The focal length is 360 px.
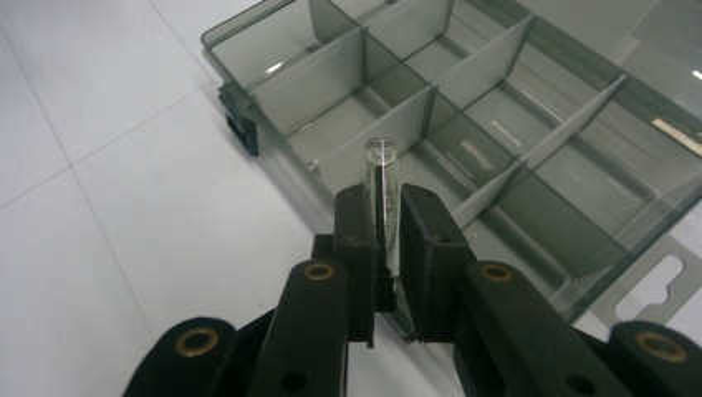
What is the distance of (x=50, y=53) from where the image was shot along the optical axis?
0.239 metres

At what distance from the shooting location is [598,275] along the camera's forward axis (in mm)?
128

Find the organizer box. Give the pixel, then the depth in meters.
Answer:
[462,124], 0.150 meters

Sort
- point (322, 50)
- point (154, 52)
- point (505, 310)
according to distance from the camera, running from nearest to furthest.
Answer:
point (505, 310) < point (322, 50) < point (154, 52)

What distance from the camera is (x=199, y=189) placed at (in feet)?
0.620

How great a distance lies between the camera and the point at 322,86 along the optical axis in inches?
7.27

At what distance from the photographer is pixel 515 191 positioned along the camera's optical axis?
149mm

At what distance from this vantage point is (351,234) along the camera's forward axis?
76 millimetres

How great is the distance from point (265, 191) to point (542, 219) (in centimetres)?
12.9

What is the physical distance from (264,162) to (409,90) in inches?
3.30

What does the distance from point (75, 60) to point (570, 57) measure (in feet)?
0.959

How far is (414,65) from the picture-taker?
21.1 centimetres

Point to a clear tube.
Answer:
[381,202]

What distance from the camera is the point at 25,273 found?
0.577 feet

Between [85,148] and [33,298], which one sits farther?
[85,148]

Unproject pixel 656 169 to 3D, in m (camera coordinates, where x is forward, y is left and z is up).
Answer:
(0.174, -0.149, 0.014)

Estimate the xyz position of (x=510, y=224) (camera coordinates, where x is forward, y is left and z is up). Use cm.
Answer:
(16.7, -7.5, -1.2)

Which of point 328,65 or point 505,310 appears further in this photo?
point 328,65

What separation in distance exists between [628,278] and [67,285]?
25.8cm
